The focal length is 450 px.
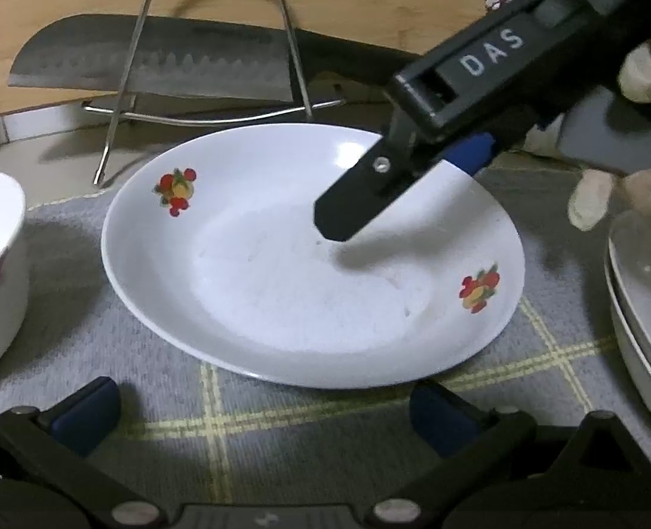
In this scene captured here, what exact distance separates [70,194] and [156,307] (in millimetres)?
146

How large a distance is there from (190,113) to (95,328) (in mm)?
163

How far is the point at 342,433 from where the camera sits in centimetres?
14.1

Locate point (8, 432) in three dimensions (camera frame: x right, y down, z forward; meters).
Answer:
(-0.066, 0.036, 0.072)

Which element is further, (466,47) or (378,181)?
(378,181)

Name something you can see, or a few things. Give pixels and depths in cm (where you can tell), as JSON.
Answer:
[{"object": "grey checked cloth", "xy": [152, 402], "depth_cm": 14.0}, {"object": "wire rack", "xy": [206, 55]}]

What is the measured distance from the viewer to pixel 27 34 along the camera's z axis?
7.68 inches

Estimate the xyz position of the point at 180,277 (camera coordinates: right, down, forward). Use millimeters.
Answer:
(-60, 5, 178)

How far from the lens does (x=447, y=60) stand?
0.325 feet

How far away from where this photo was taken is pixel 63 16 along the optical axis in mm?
199

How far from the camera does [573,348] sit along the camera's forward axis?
0.179 meters

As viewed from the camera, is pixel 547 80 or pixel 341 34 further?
pixel 341 34

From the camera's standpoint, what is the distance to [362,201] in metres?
0.145

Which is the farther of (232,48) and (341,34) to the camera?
(341,34)

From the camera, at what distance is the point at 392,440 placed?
14.0 centimetres

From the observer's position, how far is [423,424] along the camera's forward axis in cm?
13.1

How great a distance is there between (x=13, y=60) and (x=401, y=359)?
0.267 m

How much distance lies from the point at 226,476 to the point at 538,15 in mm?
163
